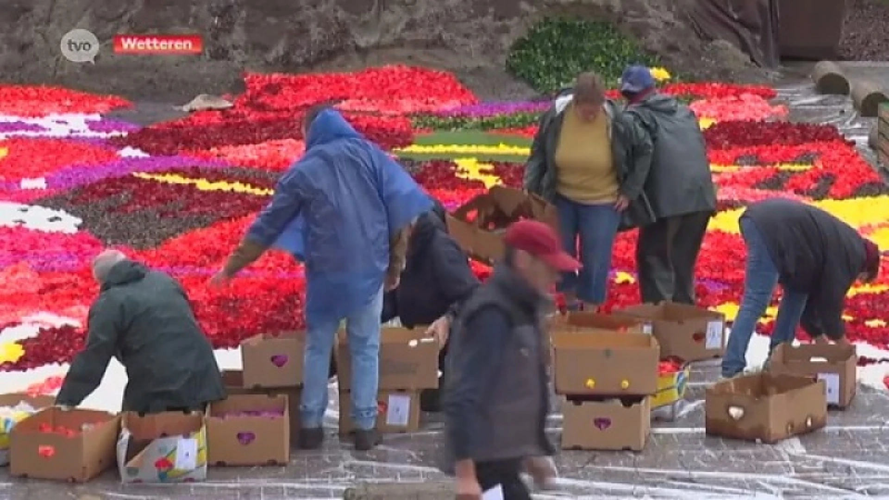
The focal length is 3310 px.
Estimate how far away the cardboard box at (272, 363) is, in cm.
1687.5
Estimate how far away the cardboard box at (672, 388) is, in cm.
1743.7
